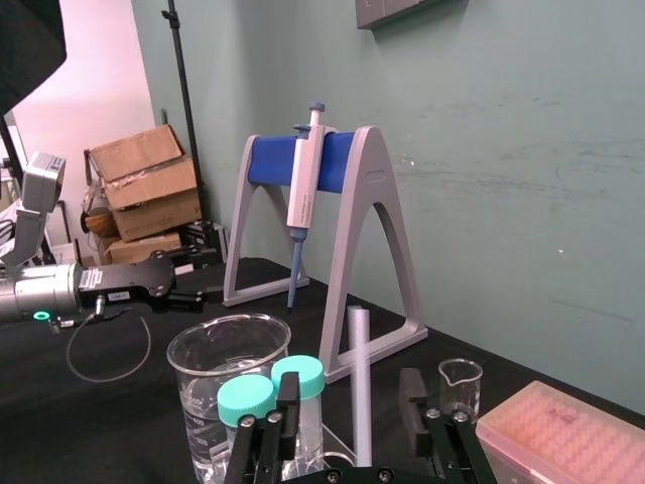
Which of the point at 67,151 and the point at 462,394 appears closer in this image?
the point at 462,394

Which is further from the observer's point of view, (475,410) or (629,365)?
(629,365)

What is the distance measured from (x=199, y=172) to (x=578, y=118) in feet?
3.188

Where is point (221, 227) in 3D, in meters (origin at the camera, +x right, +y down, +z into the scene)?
(-0.458, -0.092, 1.731)

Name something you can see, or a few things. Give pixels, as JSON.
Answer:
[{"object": "stirring rod", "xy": [361, 363]}]

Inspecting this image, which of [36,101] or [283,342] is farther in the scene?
[36,101]

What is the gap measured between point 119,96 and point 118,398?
7.876 feet

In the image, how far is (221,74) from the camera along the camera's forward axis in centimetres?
149.5

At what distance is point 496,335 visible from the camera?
77.5 cm

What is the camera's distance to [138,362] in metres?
0.506

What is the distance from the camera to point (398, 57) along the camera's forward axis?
0.809m

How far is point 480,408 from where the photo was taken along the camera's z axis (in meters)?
0.384

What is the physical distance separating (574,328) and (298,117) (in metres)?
0.862

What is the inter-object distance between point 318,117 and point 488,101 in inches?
14.77

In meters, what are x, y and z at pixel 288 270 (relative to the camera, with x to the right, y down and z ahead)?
(-0.077, 0.046, 0.818)

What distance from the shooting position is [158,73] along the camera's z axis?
216.8 cm

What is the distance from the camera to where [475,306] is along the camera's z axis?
0.800 m

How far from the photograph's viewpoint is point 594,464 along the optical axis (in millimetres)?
255
